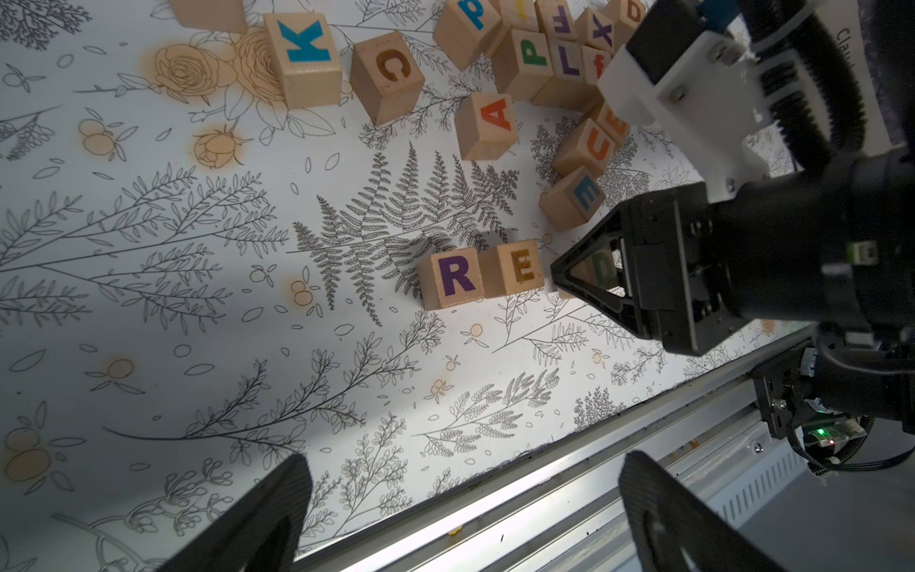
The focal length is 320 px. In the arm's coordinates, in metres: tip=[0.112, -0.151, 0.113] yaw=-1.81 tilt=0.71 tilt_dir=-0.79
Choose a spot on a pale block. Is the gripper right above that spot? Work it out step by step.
Pale block: pixel (386, 76)
Where the gripper would land: (390, 396)
Gap right in the image ≈ -0.011 m
Gap up in the image ≈ 0.166 m
Image right, in the arm's axes = (cos(yaw), sin(yaw)) = (cos(-1.81), sin(-1.81)) = (-0.237, -0.972)
Image up, in the arm's axes = (-sin(yaw), cos(yaw)) = (0.972, -0.237)
Move = gap right · image right + gap up · image up = -0.011 · (-0.237, -0.972) + 0.166 · (0.972, -0.237) = (0.164, -0.029) m
Goal = tip + move = (0.112, -0.151) + (0.164, -0.029) = (0.276, -0.180) m
Length of the move = √(0.164² + (-0.029)²) = 0.167 m
Lined up (within 0.02 m)? 0.167 ≥ 0.02, so no
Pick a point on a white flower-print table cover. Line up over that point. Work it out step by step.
White flower-print table cover: pixel (217, 229)
Where the gripper would land: (390, 396)
Gap right in the image ≈ -0.089 m
Gap up in the image ≈ 0.085 m
Image right, in the arm's axes = (cos(yaw), sin(yaw)) = (cos(-1.81), sin(-1.81)) = (-0.237, -0.972)
Image up, in the arm's axes = (-sin(yaw), cos(yaw)) = (0.972, -0.237)
Move = gap right · image right + gap up · image up = -0.089 · (-0.237, -0.972) + 0.085 · (0.972, -0.237) = (0.104, 0.066) m
Goal = tip + move = (0.112, -0.151) + (0.104, 0.066) = (0.216, -0.085) m
Length of the move = √(0.104² + 0.066²) = 0.123 m
Already lined up (within 0.02 m)? 0.123 ≥ 0.02, so no
